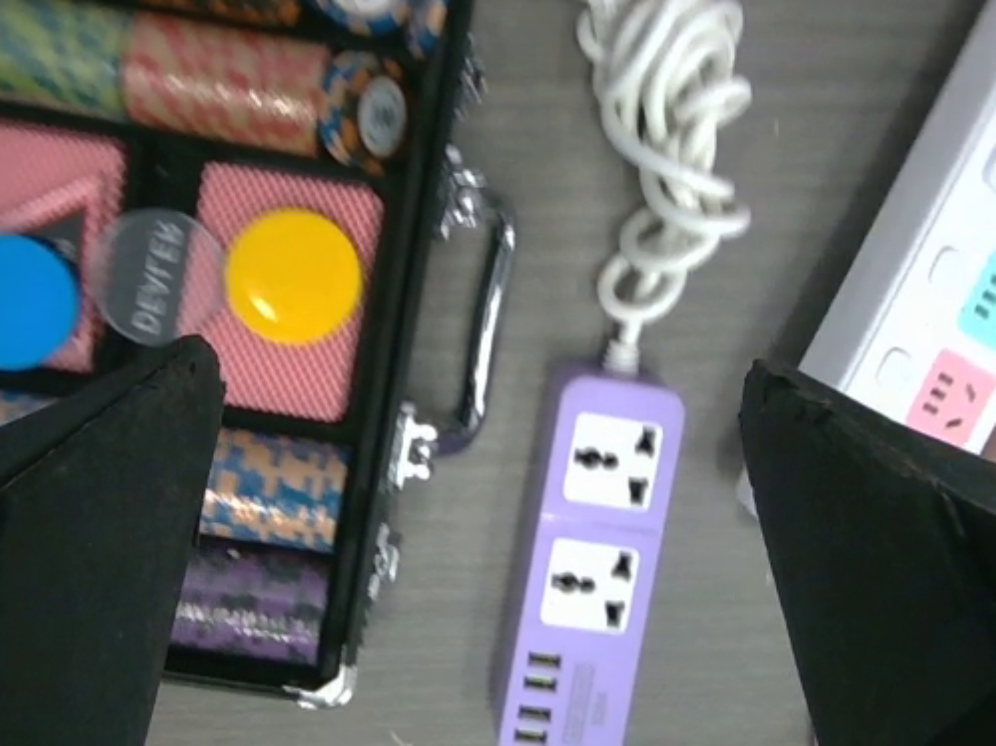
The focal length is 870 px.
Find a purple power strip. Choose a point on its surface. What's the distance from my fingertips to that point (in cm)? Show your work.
Where the fingertips would meet: at (482, 375), depth ≈ 14.9 cm
Purple power strip: at (573, 655), depth ≈ 33.3 cm
Ahead = object depth - fingertip depth = 33.3 - 14.9 = 18.4 cm
Right of the fingertips ≈ 3.1 cm
Down from the fingertips ≈ 13.1 cm
Total distance = √(ahead² + right² + down²) = √(18.4² + 3.1² + 13.1²) = 22.8 cm
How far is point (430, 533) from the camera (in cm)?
35.7
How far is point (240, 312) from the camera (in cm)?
31.9
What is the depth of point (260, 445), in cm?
31.5
